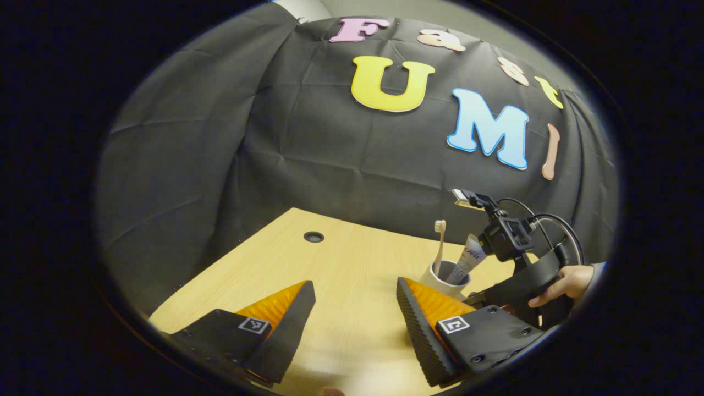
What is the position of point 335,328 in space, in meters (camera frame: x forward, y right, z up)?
(0.231, -0.034, -0.249)

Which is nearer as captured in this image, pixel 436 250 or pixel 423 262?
pixel 423 262

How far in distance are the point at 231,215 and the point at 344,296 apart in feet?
3.137

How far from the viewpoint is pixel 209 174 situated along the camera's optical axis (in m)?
0.670

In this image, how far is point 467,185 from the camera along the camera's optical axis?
660 millimetres

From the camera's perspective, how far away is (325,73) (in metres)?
0.642

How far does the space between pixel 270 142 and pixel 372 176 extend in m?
0.560

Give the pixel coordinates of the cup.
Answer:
(431,278)

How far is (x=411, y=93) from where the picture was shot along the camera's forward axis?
24.31 inches

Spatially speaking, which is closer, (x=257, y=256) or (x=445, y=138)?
(x=257, y=256)

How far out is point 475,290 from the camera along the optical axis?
366mm

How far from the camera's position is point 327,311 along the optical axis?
0.888ft

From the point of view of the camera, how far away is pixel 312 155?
0.765 metres

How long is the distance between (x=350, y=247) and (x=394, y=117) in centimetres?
61.1

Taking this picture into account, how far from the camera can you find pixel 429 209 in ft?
2.354

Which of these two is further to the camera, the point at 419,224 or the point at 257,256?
the point at 419,224

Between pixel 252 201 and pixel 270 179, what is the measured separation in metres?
0.211

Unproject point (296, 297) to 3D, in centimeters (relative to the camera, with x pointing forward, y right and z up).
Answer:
(11.0, -4.4, -8.2)
